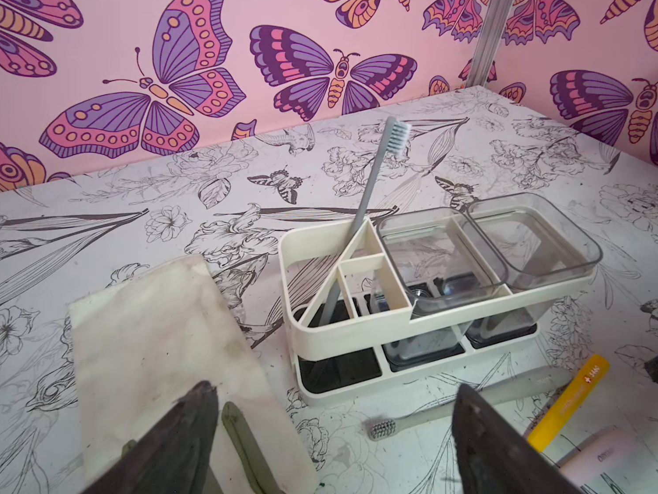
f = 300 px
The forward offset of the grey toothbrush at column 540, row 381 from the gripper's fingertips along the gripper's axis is 11 cm.
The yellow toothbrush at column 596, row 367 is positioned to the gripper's right.
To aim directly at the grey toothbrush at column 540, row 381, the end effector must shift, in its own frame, down.
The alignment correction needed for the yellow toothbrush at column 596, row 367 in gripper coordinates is 23 cm right and 13 cm down.
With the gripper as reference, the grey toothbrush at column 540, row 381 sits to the right.
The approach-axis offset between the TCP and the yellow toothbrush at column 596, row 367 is 12 cm.
